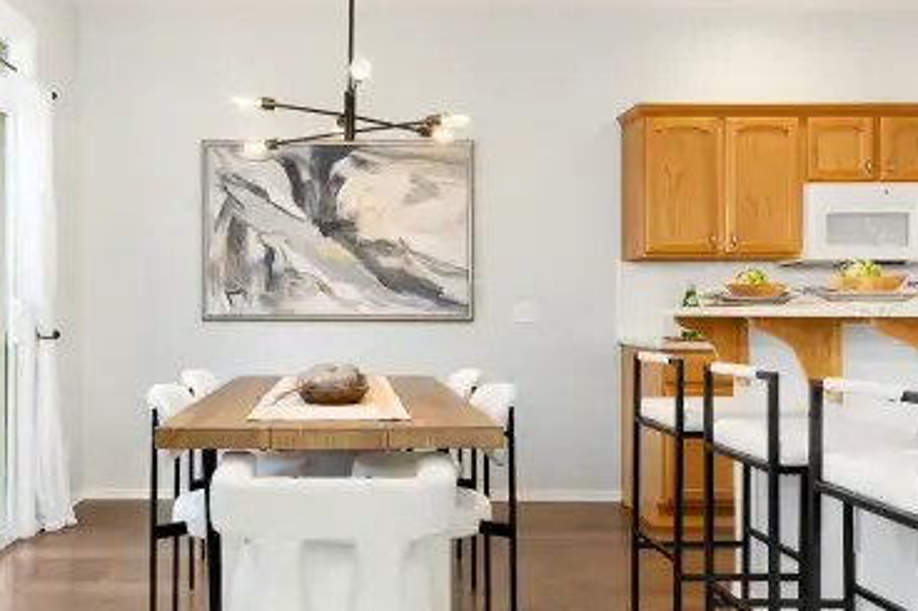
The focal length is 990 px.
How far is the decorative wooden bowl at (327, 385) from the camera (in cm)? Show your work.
Opposite edges: (296, 385), (367, 385)
True size ~ 21.4 cm
Size in pixels = 367 - 296 = 71 px
Depth = focal length * true size / size in pixels = 990 * 21.4 / 71 = 298.4 cm
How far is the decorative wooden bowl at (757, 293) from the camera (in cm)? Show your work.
Opposite edges: (726, 292), (788, 292)
True size ~ 20.1 cm
Size in pixels = 788 - 726 = 62 px
Depth = focal length * true size / size in pixels = 990 * 20.1 / 62 = 321.0 cm
